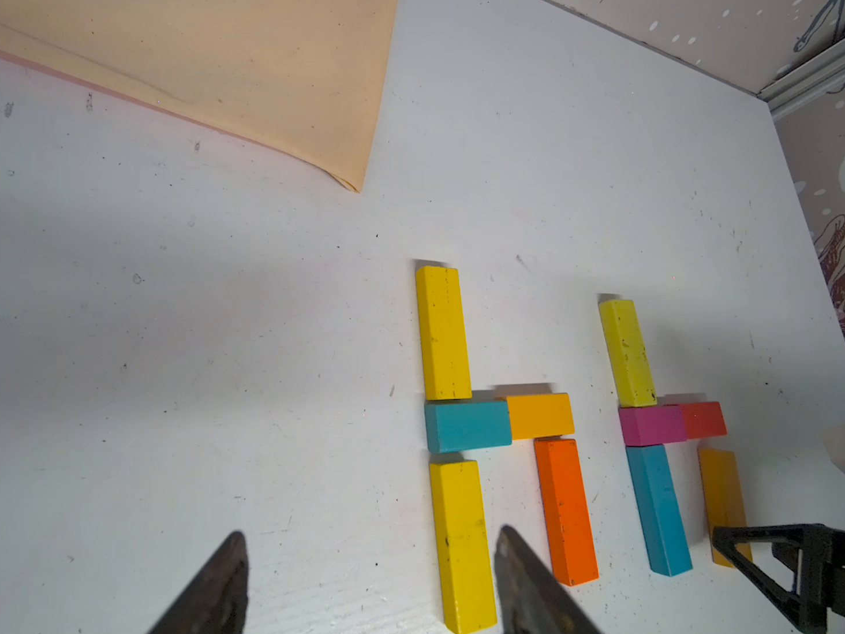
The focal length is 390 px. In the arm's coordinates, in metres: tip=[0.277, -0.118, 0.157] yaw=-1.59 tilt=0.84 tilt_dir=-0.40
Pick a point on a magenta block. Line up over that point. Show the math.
Magenta block: pixel (649, 424)
Going straight down, the gripper lands at: (272, 492)
Offset right in the image ~ 0.307 m
Offset up in the image ~ 0.042 m
Image right, in the arm's axes = (cos(yaw), sin(yaw)) = (cos(-1.59), sin(-1.59)) = (-0.019, -1.000)
Image up, in the arm's axes = (-sin(yaw), cos(yaw)) = (1.000, -0.019)
Move = offset right * image right + offset up * image up = 0.307 * (-0.019, -1.000) + 0.042 * (1.000, -0.019) = (0.036, -0.308) m
New position = tip + move = (0.277, -0.118) + (0.036, -0.308) = (0.313, -0.426) m
Length of the move = sqrt(0.036**2 + (-0.308)**2) = 0.310 m
Lined up already (within 0.02 m)? 0.310 >= 0.02, so no
